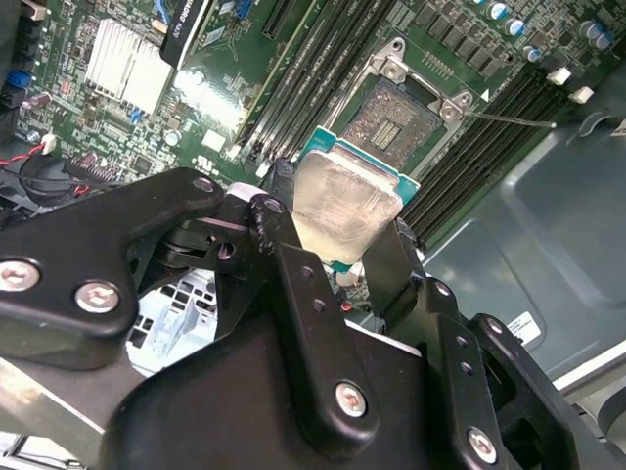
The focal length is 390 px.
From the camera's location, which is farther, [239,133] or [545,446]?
[239,133]

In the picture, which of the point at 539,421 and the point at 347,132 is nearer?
the point at 539,421

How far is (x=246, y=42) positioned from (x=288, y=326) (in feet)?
0.684

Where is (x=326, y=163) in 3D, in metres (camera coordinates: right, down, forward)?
(0.005, -0.025, 0.137)

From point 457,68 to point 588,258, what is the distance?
131 mm

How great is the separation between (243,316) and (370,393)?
4.0 centimetres

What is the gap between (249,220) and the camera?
110mm

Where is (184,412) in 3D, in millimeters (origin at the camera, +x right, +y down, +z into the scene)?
(-18, 25, 54)

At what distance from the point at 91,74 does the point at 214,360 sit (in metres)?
0.240

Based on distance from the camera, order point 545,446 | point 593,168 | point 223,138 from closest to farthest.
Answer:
point 545,446 → point 593,168 → point 223,138

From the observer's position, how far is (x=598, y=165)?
219 mm

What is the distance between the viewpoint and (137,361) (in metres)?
0.273

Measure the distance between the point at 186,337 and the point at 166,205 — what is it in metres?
0.193

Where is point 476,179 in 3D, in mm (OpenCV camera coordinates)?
(118, -38, 275)

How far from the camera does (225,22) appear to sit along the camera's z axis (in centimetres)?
19.6

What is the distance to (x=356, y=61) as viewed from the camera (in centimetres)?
23.4

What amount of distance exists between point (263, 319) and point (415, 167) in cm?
21.9

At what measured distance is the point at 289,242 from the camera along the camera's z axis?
0.099 metres

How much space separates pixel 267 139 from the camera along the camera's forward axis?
0.262 meters

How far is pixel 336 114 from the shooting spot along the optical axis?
25.2cm

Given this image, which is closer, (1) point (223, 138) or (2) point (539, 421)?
(2) point (539, 421)

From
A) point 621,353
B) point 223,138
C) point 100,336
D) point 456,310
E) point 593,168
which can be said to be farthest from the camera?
point 223,138

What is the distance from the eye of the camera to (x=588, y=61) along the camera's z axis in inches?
9.10
